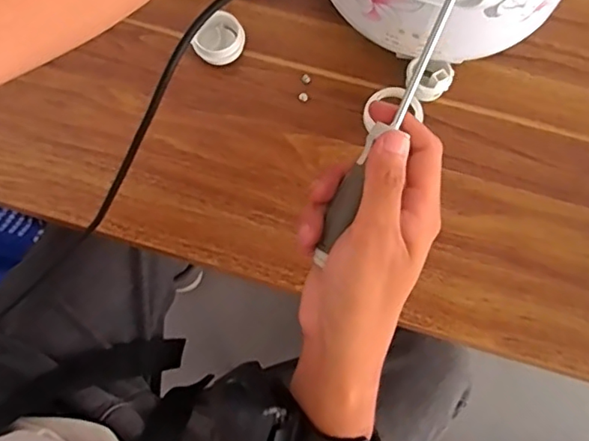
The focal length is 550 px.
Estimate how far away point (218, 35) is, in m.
0.444
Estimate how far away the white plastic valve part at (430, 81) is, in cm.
43.7
